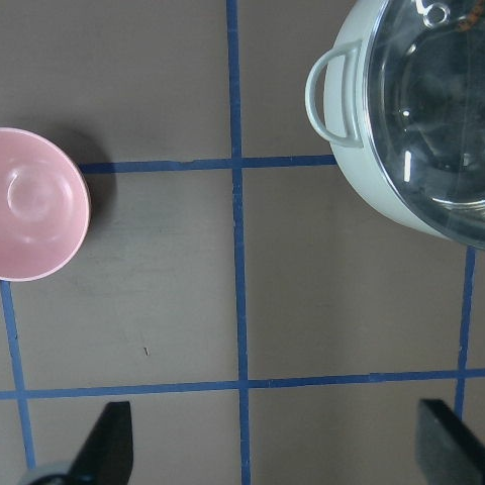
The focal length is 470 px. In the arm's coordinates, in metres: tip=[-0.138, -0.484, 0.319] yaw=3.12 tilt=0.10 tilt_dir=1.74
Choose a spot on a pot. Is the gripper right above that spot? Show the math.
Pot: at (359, 181)
Spot straight below the gripper: (241, 237)
Error right in the image ≈ 0.095 m
Error up in the image ≈ 0.062 m
Image right, in the arm's axes = (cos(yaw), sin(yaw)) = (cos(3.12), sin(3.12)) = (-1.000, 0.022)
Image up, in the arm's axes = (-sin(yaw), cos(yaw)) = (-0.022, -1.000)
Move = error right × image right + error up × image up = 0.095 × (-1.000, 0.022) + 0.062 × (-0.022, -1.000) = (-0.096, -0.060) m
Goal = tip + move = (-0.138, -0.484) + (-0.096, -0.060) = (-0.234, -0.544) m
Length of the move = √((-0.096)² + (-0.060)²) = 0.113 m
Lined up (within 0.02 m)? 0.113 ≥ 0.02, so no
